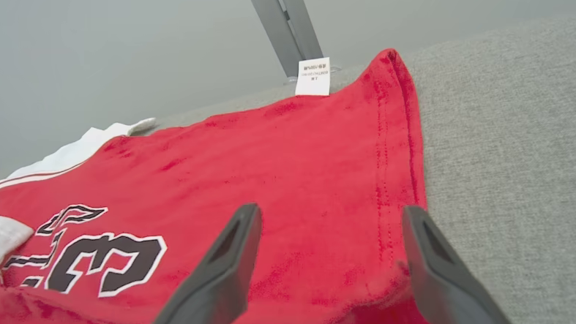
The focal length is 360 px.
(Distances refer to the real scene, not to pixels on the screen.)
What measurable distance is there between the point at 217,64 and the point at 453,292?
2.127ft

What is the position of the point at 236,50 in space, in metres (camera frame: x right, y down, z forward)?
(-0.088, -0.192, 0.641)

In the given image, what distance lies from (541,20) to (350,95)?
0.511 feet

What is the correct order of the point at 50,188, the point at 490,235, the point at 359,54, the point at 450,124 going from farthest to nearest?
the point at 359,54 > the point at 50,188 > the point at 450,124 > the point at 490,235

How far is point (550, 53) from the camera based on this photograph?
219 mm

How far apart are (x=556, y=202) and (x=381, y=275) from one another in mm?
79

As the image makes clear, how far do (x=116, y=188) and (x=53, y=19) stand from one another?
1.770 feet

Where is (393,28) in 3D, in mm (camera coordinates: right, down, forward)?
(165, -209, 568)

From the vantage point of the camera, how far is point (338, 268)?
5.95 inches

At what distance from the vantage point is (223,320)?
0.256 feet

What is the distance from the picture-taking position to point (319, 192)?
0.195m

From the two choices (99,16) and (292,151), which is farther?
(99,16)

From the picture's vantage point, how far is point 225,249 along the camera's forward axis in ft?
0.297

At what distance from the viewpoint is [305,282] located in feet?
0.500

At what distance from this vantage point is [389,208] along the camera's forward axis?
0.164 meters

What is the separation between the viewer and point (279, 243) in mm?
176

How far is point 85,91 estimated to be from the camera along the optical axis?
2.504 ft

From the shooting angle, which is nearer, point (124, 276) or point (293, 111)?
point (124, 276)

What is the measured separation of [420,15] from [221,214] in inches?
18.97

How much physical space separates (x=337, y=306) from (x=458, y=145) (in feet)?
0.353

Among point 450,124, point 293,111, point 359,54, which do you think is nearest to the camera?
point 450,124

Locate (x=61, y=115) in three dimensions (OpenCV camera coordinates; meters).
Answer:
(-0.488, -0.100, 0.818)

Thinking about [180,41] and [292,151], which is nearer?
[292,151]
